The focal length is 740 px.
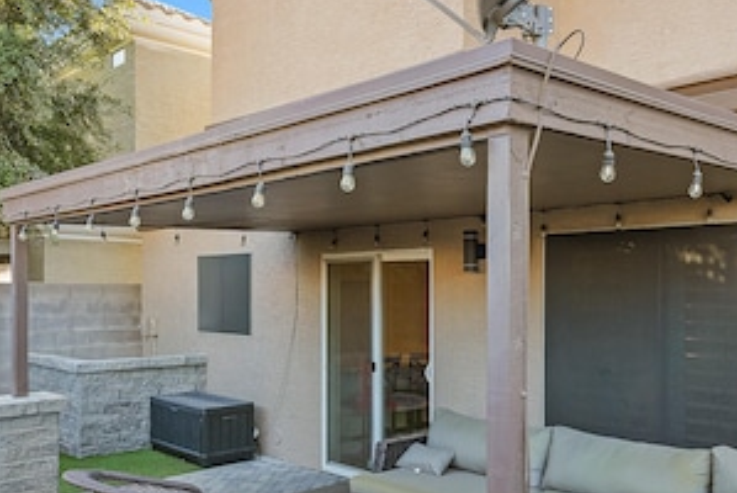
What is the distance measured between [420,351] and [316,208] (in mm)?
2020

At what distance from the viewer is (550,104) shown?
2726 mm

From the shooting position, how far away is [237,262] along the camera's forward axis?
9681 mm

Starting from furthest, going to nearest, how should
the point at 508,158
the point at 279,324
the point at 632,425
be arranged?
the point at 279,324 → the point at 632,425 → the point at 508,158

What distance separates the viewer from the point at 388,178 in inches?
176

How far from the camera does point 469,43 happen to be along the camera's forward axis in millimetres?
6381

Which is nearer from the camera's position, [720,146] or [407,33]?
[720,146]

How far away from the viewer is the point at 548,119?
2722 mm

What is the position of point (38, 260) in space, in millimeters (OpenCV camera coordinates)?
(-5288, 280, 13242)

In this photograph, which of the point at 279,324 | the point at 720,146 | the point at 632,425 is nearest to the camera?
the point at 720,146

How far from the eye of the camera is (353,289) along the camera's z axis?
26.5 feet

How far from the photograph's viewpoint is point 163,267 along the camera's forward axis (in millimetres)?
11589

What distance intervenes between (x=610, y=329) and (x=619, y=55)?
2395 millimetres

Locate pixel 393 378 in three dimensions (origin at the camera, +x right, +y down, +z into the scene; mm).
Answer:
(294, 1390, 7678)

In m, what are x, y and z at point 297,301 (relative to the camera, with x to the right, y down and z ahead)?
(-0.76, 0.65, 8.64)

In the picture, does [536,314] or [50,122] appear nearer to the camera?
[536,314]

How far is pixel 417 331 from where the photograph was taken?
7395mm

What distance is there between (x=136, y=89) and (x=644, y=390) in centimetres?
1027

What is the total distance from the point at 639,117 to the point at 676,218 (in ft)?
7.37

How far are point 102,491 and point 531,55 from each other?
3149mm

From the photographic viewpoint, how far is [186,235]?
1080 centimetres

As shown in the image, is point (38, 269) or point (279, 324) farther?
point (38, 269)

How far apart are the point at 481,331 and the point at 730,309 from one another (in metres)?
2.40
